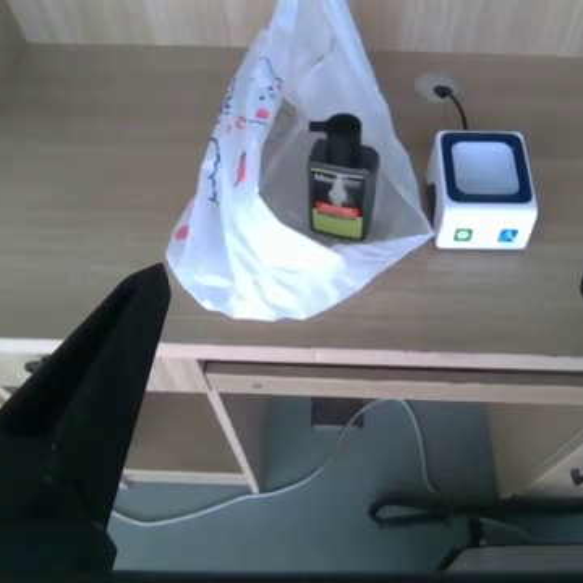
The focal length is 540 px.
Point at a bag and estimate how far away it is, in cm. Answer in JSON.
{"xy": [243, 243], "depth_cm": 43.4}
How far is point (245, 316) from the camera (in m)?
0.464
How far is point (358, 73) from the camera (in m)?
0.573
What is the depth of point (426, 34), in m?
0.716
